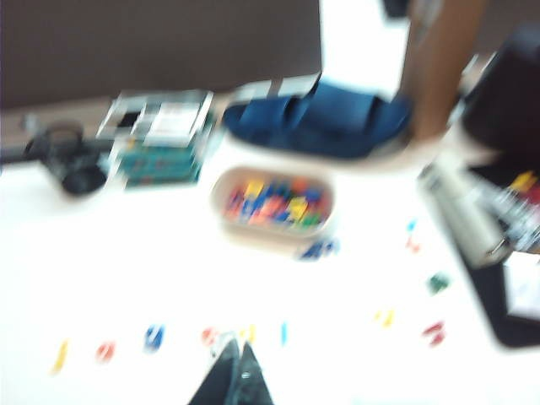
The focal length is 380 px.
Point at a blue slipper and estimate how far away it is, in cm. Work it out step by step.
Location: (334, 121)
Endpoints: (311, 153), (322, 82)
Size in pixels = √((322 − 311)² + (153 − 82)²) = 72 px
True size ≈ 11.1 cm
Depth = focal length × true size ÷ size in pixels = 380 × 11.1 ÷ 72 = 58.6 cm
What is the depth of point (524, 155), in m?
0.585
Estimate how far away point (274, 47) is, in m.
0.696
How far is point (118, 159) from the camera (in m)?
0.656
